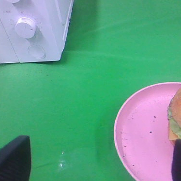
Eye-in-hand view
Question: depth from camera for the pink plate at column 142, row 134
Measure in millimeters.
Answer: 398 mm.

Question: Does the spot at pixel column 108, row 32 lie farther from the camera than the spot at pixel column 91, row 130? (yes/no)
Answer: Yes.

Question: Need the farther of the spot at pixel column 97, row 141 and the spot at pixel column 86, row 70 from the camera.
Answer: The spot at pixel column 86, row 70 sits farther back.

